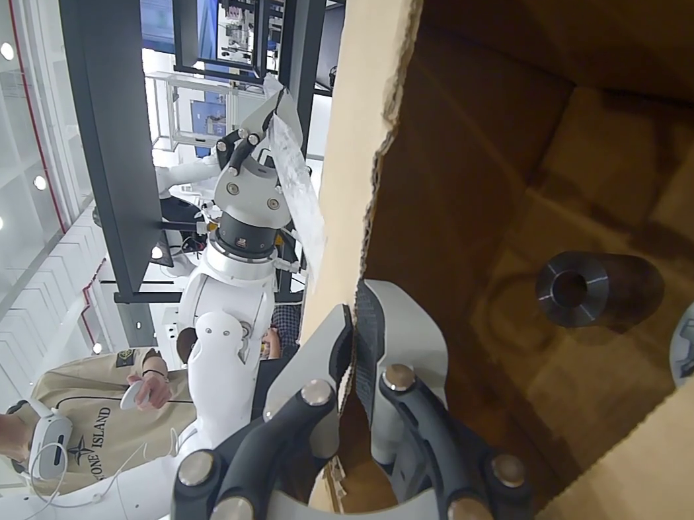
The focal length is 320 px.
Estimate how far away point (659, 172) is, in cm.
15.9
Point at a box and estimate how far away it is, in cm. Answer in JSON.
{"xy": [607, 96], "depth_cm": 18.3}
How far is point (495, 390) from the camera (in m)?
0.252
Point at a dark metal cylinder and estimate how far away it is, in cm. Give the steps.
Location: (580, 288)
Edge pixels: (599, 324), (600, 253)
Apparent span = √((600 − 599)² + (324 − 253)²) = 71 px
Physical span ≈ 3.4 cm
Distance from the camera = focal length × physical span ÷ apparent span = 320 × 3.4 ÷ 71 = 15.3 cm
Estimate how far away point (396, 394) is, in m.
0.077
